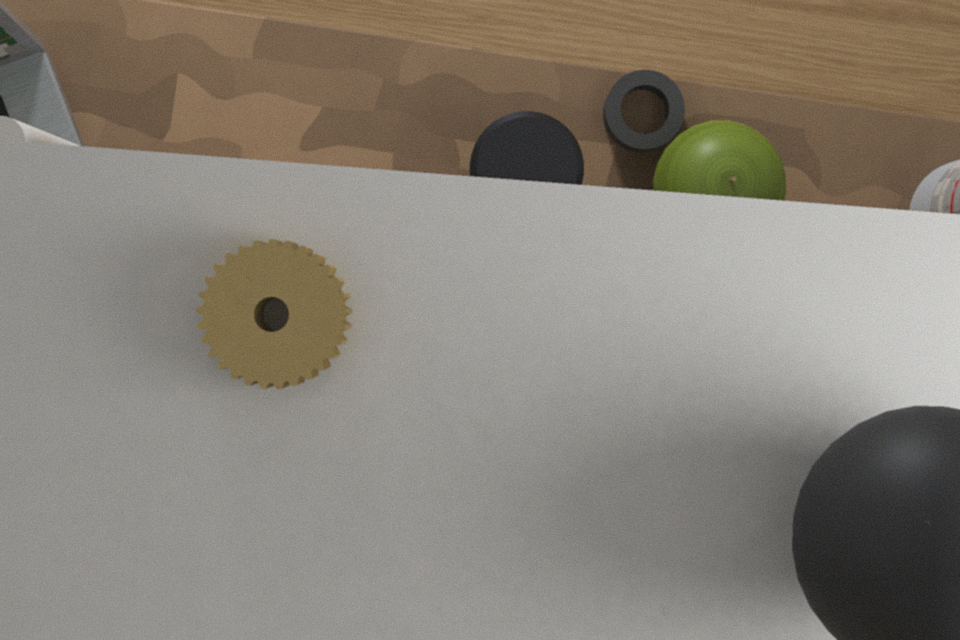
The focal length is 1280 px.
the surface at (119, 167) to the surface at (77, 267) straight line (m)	0.029
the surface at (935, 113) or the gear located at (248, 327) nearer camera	gear located at (248, 327)
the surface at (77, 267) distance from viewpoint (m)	0.347
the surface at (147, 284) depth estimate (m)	0.347
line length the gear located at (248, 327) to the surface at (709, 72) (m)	1.526
